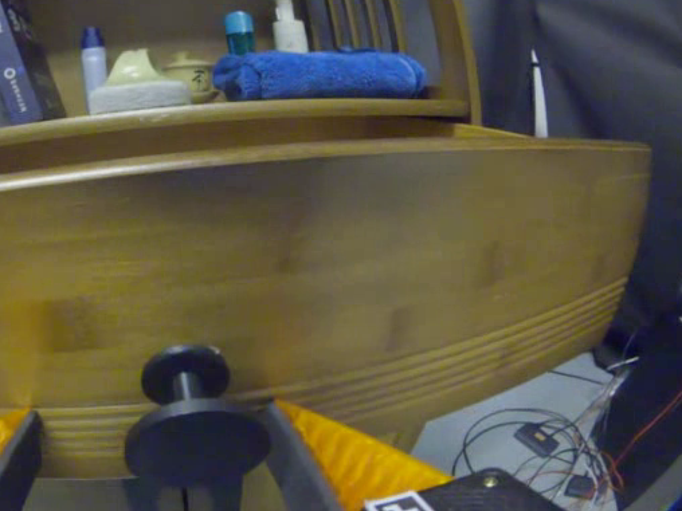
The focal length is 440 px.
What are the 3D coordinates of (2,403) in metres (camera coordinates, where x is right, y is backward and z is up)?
(-0.105, -0.105, -0.059)

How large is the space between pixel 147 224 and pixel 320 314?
64 millimetres

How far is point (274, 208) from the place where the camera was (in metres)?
0.12

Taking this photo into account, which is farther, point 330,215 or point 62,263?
point 330,215

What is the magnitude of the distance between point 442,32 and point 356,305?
31.3 cm

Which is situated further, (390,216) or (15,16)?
(15,16)

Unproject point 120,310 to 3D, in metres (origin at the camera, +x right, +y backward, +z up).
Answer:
(-0.062, -0.113, -0.019)

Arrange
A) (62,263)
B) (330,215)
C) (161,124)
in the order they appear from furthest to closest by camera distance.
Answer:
(161,124) > (330,215) > (62,263)

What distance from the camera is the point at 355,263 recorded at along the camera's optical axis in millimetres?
141

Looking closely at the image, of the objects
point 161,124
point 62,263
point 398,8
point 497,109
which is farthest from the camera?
point 497,109

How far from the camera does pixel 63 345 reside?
0.356 feet

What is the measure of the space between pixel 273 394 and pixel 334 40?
0.55 meters

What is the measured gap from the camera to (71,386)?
114 mm

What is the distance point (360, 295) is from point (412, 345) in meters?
0.04

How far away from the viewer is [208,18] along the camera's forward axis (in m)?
0.54

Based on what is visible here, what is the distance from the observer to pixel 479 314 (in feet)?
0.59

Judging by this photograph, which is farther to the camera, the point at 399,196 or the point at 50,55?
the point at 50,55

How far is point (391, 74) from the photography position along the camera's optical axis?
362mm

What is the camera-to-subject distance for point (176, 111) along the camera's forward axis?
25.5 centimetres

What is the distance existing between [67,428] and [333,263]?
0.11 meters

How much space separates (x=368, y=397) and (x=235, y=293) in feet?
0.26

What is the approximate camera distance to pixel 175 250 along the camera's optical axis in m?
0.11

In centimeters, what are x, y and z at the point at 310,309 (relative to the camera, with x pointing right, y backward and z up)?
(-0.9, -14.0, -1.9)
